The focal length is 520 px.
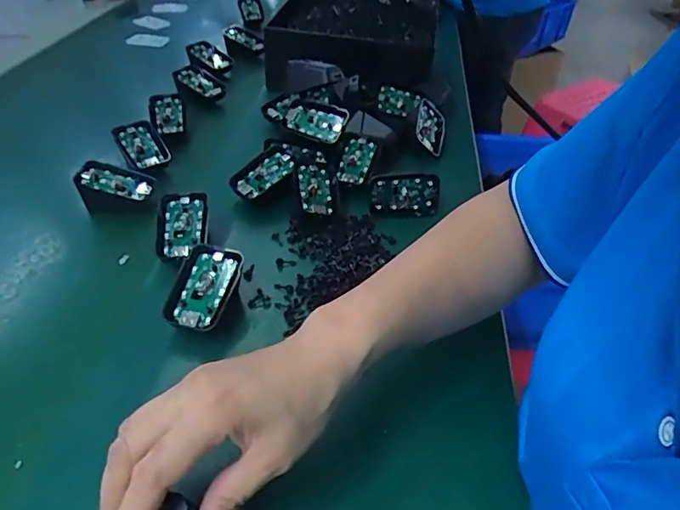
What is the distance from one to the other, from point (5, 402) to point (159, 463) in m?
0.733

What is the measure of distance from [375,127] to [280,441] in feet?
1.344

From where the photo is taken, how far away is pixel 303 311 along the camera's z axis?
1.359 feet

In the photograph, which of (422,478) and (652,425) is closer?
(652,425)

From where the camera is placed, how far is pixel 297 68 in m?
0.606

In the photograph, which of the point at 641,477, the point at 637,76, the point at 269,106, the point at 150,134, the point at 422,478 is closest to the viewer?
the point at 641,477

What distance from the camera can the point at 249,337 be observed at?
40.1 cm

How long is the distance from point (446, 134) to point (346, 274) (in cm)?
29.7

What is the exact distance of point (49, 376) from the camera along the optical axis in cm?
83.4

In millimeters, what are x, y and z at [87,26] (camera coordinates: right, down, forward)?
(-460, -415, 948)

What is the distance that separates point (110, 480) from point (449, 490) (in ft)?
0.635

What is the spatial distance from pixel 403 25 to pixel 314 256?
0.519 metres

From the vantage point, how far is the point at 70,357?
851mm

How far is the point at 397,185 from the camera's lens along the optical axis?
0.512 m

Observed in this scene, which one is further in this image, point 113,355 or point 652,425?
point 113,355

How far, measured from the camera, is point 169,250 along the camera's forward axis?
436 mm

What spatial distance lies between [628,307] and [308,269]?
0.285 meters

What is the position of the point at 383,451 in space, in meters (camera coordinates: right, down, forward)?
(0.028, 0.125, 0.332)

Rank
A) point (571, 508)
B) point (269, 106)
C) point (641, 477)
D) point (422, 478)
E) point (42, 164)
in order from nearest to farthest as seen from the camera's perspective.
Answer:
point (641, 477) → point (571, 508) → point (422, 478) → point (269, 106) → point (42, 164)

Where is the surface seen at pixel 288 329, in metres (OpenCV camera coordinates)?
(-0.040, 0.058, 0.404)

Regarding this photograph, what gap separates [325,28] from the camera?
0.738 meters

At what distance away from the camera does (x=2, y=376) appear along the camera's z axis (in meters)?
0.781

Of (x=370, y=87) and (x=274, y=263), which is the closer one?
(x=274, y=263)
